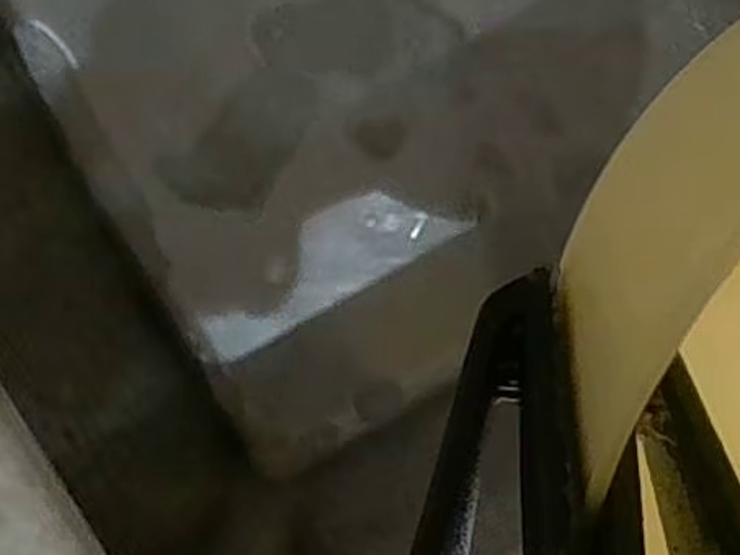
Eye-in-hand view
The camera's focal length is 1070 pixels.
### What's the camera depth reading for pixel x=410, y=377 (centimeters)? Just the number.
43

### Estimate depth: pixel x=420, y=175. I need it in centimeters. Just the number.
45

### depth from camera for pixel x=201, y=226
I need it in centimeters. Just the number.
44

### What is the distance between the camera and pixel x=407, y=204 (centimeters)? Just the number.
44

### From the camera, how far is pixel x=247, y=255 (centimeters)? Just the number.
44

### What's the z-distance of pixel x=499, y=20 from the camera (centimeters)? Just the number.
46

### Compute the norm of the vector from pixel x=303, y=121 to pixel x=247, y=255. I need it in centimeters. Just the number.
6

